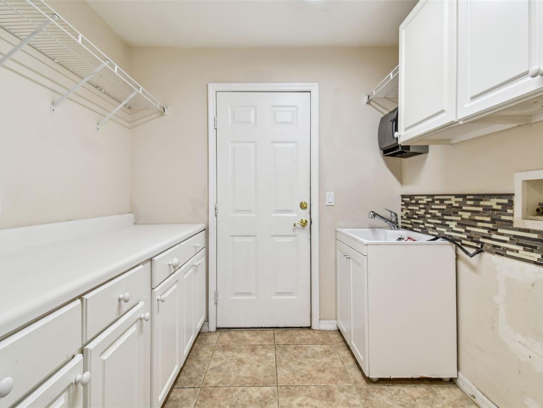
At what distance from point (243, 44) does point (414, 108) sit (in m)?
1.49

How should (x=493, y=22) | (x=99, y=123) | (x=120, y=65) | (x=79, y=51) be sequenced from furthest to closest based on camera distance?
(x=120, y=65)
(x=99, y=123)
(x=79, y=51)
(x=493, y=22)

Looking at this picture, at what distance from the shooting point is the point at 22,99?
4.03 ft

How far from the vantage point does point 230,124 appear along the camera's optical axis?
87.8 inches

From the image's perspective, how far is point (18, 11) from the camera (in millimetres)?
969

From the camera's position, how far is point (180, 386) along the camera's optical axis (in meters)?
1.56

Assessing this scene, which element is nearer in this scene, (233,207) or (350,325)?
(350,325)

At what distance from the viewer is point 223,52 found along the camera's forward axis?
223 centimetres

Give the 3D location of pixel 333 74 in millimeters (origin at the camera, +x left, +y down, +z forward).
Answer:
(-531, -1110, 2249)

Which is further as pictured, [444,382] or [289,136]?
[289,136]

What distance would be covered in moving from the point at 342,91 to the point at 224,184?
1.30 m

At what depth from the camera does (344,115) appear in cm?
226

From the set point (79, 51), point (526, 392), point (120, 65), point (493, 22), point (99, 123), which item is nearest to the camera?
point (493, 22)

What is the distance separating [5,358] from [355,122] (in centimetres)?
238

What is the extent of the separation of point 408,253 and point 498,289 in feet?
1.42

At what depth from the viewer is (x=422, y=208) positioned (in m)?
1.96

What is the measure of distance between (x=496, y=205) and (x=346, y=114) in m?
1.31

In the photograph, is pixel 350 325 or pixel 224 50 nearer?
pixel 350 325

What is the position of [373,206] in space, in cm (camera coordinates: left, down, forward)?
(-88, 2, 226)

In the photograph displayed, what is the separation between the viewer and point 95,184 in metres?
1.74

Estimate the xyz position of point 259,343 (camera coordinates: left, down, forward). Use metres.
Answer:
(0.10, 1.08, 2.02)

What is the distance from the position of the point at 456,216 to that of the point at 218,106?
1930mm

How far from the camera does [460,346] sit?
62.3 inches
